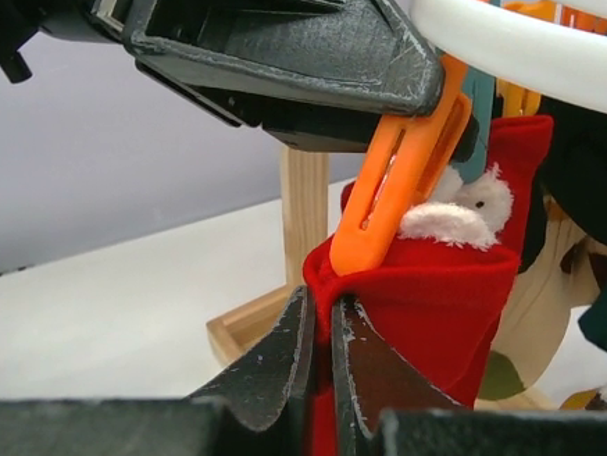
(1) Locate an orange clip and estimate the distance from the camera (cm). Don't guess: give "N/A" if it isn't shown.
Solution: (402, 171), 13 centimetres
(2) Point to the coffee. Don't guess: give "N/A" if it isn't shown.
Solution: N/A
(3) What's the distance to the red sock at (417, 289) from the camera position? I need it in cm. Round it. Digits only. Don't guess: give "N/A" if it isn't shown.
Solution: 13
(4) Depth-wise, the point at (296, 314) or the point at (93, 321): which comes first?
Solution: point at (296, 314)
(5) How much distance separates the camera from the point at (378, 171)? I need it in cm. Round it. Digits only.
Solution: 13
